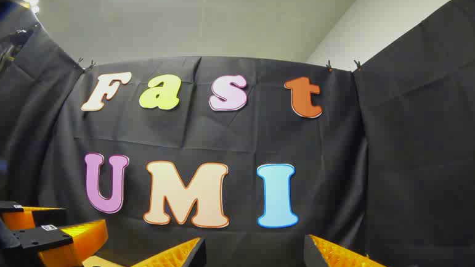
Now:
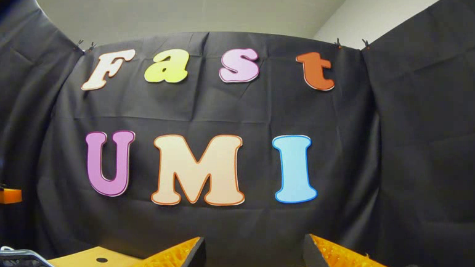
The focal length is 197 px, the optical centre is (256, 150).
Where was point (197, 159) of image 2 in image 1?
[185, 184]
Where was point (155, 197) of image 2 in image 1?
[147, 217]
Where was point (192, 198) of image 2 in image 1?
[180, 220]
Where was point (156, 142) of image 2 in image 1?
[148, 167]
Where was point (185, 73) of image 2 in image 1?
[176, 100]
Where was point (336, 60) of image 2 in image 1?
[325, 84]
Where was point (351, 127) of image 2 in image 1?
[336, 153]
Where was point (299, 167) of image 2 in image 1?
[281, 194]
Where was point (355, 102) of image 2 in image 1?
[343, 128]
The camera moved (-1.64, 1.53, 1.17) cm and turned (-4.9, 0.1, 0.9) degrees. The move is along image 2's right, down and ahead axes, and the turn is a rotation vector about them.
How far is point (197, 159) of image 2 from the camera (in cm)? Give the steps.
Match in image 1: (185, 184)
Lens distortion: too large to triangulate
Depth ≈ 18.5 cm
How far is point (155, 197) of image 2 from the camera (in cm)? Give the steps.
Match in image 1: (147, 217)
Lens distortion: too large to triangulate
Depth ≈ 17.0 cm
